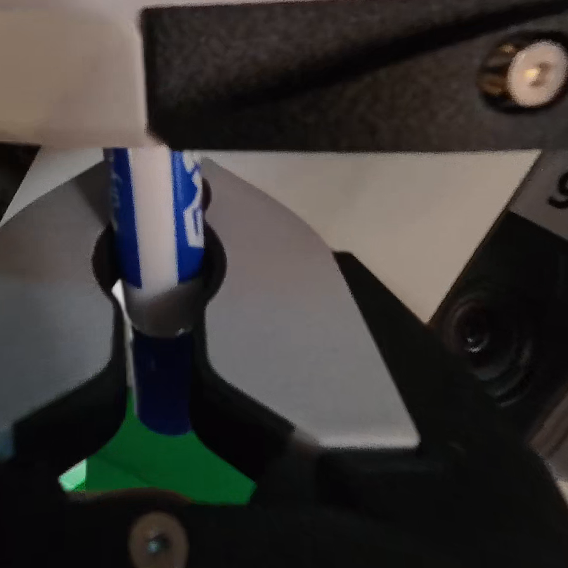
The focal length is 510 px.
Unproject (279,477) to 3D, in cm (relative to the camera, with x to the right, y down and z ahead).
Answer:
(-0.2, 2.2, 6.6)

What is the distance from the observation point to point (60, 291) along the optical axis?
8.1cm

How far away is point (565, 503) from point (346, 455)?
24 millimetres

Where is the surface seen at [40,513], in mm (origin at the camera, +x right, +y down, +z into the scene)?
(-26, 24, 53)

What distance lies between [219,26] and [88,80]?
0.015 metres

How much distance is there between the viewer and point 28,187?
0.207 m

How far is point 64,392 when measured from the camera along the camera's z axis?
67 mm

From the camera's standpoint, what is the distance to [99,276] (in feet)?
0.296

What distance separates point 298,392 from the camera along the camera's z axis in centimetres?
7.6

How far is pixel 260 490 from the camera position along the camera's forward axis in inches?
2.56

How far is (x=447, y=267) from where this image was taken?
245mm

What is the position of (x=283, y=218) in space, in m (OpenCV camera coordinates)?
(-0.001, -0.014, 0.108)

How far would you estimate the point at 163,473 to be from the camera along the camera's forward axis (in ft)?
0.927

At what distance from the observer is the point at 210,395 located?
0.076 m
